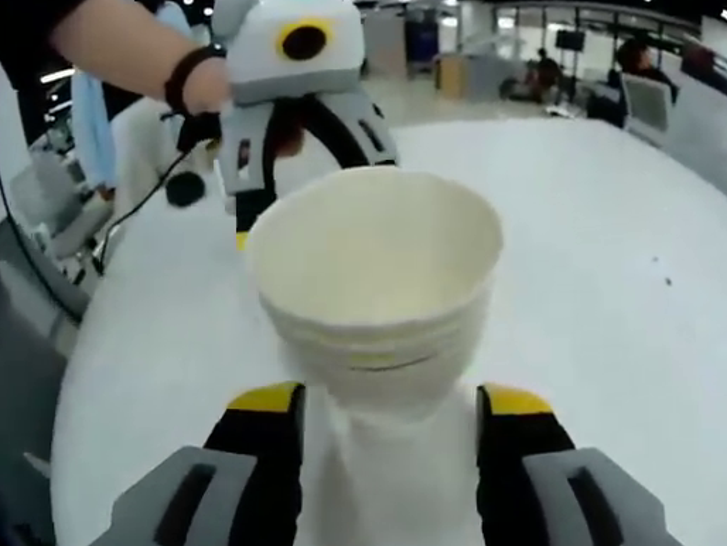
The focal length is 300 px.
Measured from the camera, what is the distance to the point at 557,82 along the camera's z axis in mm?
3415

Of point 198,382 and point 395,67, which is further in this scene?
point 395,67

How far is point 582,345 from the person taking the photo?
0.519 feet

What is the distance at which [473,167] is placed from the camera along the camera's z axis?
36.6 centimetres

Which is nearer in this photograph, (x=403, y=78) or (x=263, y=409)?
(x=263, y=409)

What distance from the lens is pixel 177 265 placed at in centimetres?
27.2

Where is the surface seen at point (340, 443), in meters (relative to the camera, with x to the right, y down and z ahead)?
(-0.014, 0.090, 0.140)

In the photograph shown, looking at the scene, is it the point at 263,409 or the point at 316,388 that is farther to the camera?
the point at 316,388

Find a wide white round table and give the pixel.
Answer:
(655,321)

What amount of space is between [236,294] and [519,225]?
0.872 ft

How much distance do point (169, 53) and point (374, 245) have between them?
26.7 cm

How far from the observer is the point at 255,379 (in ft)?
0.569

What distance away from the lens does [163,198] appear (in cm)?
42.2

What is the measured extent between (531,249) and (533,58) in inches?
218.90

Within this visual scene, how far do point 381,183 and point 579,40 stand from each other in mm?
4711

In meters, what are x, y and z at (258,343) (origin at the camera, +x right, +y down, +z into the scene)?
(-0.073, 0.049, 0.195)

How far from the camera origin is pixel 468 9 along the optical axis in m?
3.399

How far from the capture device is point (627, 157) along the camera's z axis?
1.333 ft
